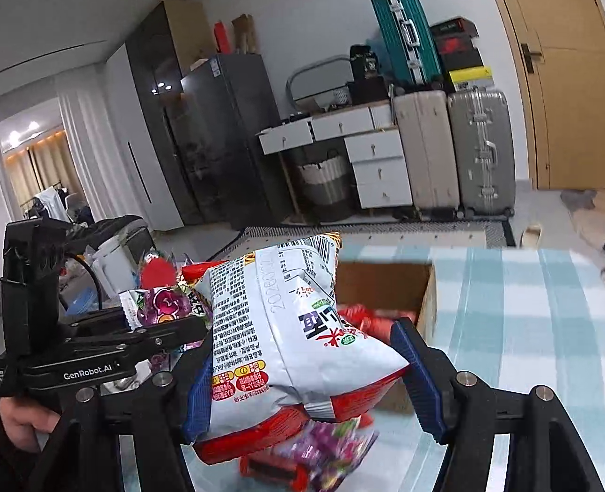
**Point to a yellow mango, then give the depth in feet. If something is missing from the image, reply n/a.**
n/a

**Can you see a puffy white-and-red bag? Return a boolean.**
true

